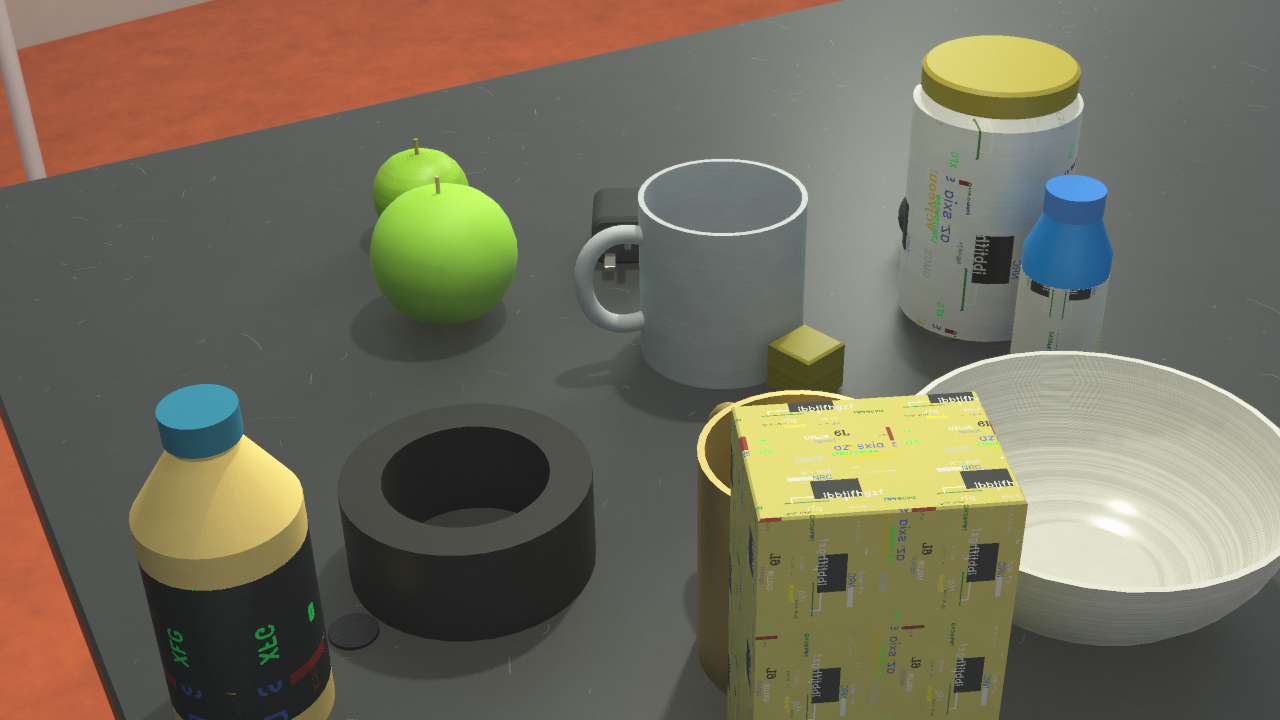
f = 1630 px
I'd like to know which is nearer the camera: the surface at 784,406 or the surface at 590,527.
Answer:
the surface at 784,406
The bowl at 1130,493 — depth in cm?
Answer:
around 77.1 centimeters
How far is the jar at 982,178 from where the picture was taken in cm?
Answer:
around 84.8 centimeters
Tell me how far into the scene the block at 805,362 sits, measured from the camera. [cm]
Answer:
around 84.5 centimeters
